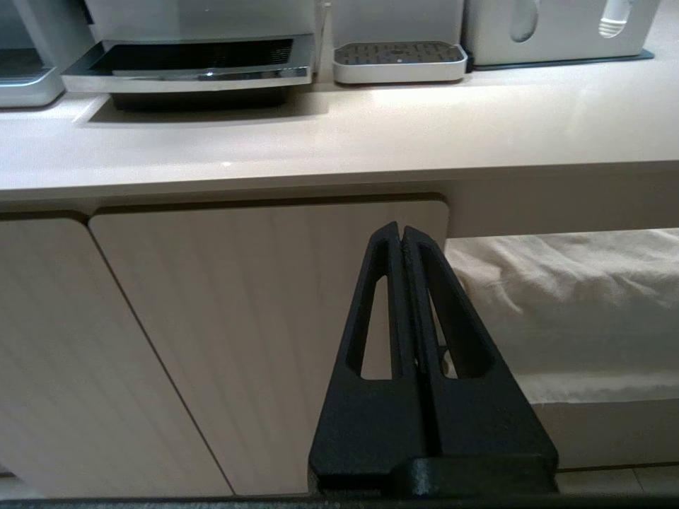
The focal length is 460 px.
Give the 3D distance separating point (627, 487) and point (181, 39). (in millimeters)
Just about 1319 millimetres.
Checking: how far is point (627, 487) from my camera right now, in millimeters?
About 1064 millimetres.
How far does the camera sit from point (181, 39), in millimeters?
Close to 644 millimetres.
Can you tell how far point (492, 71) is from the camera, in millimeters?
Approximately 678 millimetres.
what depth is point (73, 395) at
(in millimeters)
It's 765 millimetres away.
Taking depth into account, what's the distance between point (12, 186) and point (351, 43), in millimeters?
Somewhere around 484 millimetres.
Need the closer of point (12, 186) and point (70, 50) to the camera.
Point (12, 186) is nearer.
